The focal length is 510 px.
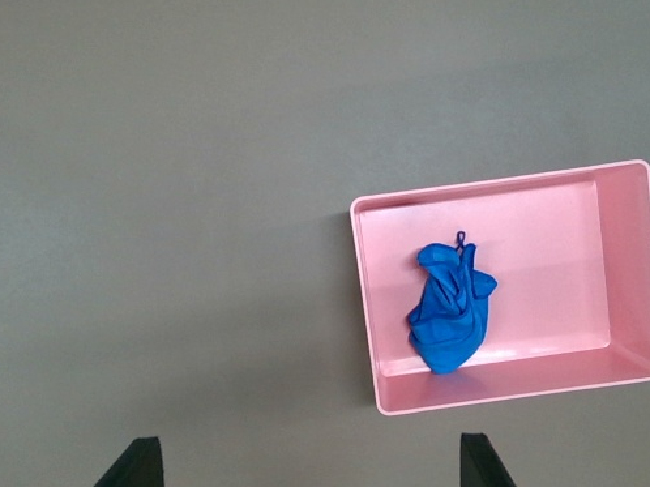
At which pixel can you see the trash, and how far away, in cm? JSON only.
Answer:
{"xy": [449, 307], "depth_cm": 59.6}

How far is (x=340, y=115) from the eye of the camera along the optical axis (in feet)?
2.063

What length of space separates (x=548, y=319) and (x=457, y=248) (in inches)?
5.91

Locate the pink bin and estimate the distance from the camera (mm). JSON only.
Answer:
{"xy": [629, 273], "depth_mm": 572}

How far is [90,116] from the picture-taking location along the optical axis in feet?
2.114

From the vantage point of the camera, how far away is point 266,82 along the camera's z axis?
2.070ft

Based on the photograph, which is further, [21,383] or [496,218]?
[21,383]

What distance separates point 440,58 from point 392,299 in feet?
0.997

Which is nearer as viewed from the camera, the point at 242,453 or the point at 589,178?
the point at 589,178

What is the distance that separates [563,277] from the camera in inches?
24.63

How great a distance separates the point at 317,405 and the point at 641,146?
1.716ft

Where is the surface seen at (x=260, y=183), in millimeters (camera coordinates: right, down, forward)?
(-80, -75, 639)

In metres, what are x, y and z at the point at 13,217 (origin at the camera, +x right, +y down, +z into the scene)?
(-0.397, -0.033, 0.658)

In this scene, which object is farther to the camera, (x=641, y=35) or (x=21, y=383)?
(x=21, y=383)

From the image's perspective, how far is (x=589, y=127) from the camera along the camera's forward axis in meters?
0.614

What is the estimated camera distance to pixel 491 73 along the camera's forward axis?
61.6 cm

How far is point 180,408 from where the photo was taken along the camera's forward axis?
66.2cm

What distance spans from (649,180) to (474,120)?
20.6cm

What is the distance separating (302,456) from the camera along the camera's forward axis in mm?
658
